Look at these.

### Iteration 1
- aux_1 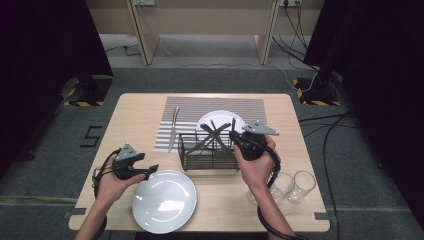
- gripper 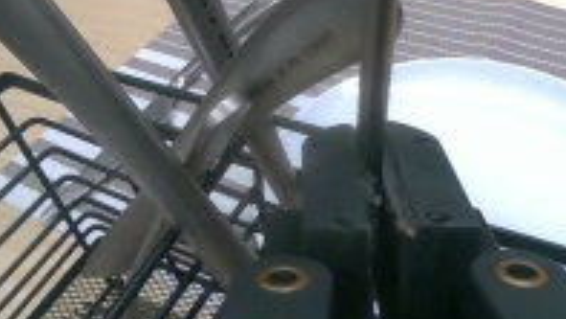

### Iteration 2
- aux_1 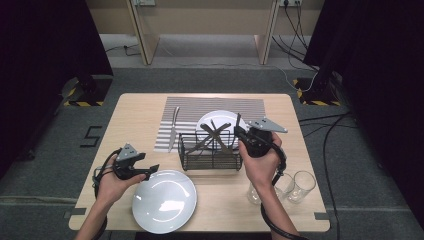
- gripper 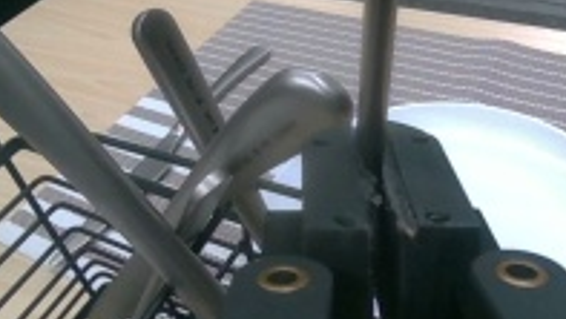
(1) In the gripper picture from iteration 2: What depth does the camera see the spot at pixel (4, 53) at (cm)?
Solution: 12.8 cm
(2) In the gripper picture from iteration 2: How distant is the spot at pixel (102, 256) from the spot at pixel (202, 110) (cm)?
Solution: 23.2 cm
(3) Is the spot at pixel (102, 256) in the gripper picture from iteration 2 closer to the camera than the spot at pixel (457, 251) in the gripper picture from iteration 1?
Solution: no
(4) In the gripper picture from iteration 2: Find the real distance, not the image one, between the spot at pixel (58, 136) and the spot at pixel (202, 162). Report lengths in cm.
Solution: 3.4 cm
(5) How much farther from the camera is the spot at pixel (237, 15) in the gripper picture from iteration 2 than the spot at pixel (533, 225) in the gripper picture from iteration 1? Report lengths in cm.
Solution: 25.3 cm
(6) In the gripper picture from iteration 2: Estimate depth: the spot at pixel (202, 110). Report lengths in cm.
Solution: 16.3 cm
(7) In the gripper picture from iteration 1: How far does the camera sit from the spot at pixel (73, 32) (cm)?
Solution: 11.5 cm
